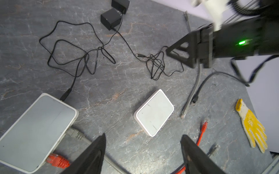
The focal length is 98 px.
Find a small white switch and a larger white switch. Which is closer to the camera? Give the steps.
Small white switch: at (154, 112), depth ≈ 25.7 cm
Larger white switch: at (34, 132), depth ≈ 16.7 cm
Depths: 16.7 < 25.7
Closer to the camera: larger white switch
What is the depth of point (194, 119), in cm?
32.9
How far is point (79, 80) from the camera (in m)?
0.228
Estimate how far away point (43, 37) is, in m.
0.221
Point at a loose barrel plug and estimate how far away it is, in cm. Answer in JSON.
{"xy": [140, 55], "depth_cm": 31.1}
